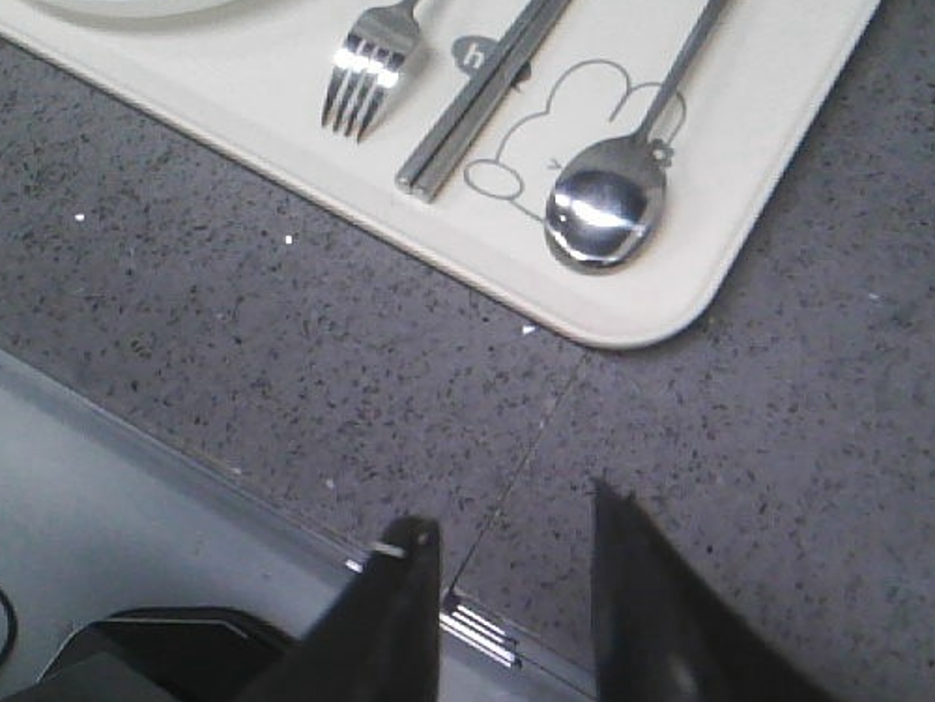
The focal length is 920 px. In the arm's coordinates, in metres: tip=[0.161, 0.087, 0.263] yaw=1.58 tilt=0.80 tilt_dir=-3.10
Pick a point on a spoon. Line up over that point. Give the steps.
Spoon: pixel (608, 195)
Spot straight below the gripper: (549, 680)
Gap right in the picture ≈ 0.026 m
Gap up in the picture ≈ 0.148 m
Picture right, in the arm's axes = (cos(yaw), sin(yaw)) = (cos(1.58), sin(1.58)) = (-0.009, 1.000)
Picture up, in the arm's axes = (-sin(yaw), cos(yaw)) = (-1.000, -0.009)
Move = gap right * picture right + gap up * picture up = 0.026 * (-0.009, 1.000) + 0.148 * (-1.000, -0.009) = (-0.148, 0.025) m
New position = tip + move = (0.161, 0.087) + (-0.148, 0.025) = (0.013, 0.112) m
Distance to move = sqrt((-0.148)^2 + 0.025^2) = 0.150 m
Already lined up (within 0.02 m)? 0.150 >= 0.02, so no
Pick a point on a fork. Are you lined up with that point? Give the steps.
Fork: pixel (384, 36)
Spot straight below the gripper: (549, 680)
Gap right in the picture ≈ -0.049 m
Gap up in the picture ≈ 0.211 m
Picture right, in the arm's axes = (cos(yaw), sin(yaw)) = (cos(1.58), sin(1.58)) = (-0.009, 1.000)
Picture up, in the arm's axes = (-sin(yaw), cos(yaw)) = (-1.000, -0.009)
Move = gap right * picture right + gap up * picture up = -0.049 * (-0.009, 1.000) + 0.211 * (-1.000, -0.009) = (-0.211, -0.051) m
New position = tip + move = (0.161, 0.087) + (-0.211, -0.051) = (-0.050, 0.036) m
Distance to move = sqrt((-0.211)^2 + (-0.051)^2) = 0.217 m
Lined up (within 0.02 m)? 0.217 >= 0.02, so no
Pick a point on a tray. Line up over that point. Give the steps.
Tray: pixel (234, 73)
Spot straight below the gripper: (549, 680)
Gap right in the picture ≈ -0.107 m
Gap up in the picture ≈ 0.210 m
Picture right, in the arm's axes = (cos(yaw), sin(yaw)) = (cos(1.58), sin(1.58)) = (-0.009, 1.000)
Picture up, in the arm's axes = (-sin(yaw), cos(yaw)) = (-1.000, -0.009)
Move = gap right * picture right + gap up * picture up = -0.107 * (-0.009, 1.000) + 0.210 * (-1.000, -0.009) = (-0.209, -0.109) m
New position = tip + move = (0.161, 0.087) + (-0.209, -0.109) = (-0.048, -0.022) m
Distance to move = sqrt((-0.209)^2 + (-0.109)^2) = 0.236 m
Already lined up (within 0.02 m)? 0.236 >= 0.02, so no
